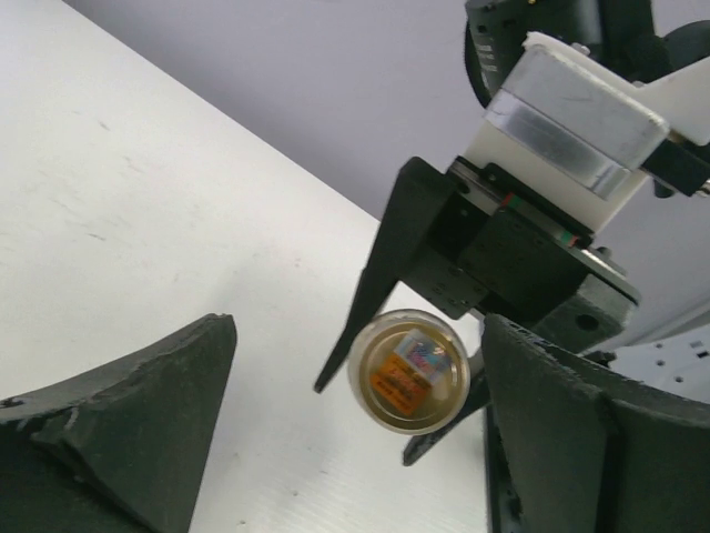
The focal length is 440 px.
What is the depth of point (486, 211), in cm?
17.6
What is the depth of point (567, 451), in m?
0.087
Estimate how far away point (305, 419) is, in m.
0.352
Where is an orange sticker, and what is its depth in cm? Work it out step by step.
Location: (397, 382)
Edges: (380, 367), (421, 403)
Apparent size = sqrt((421 - 380)^2 + (403 - 367)^2) = 55 px
Actual size ≈ 1.8 cm
Depth = focal length * actual size / apparent size = 440 * 1.8 / 55 = 14.4 cm
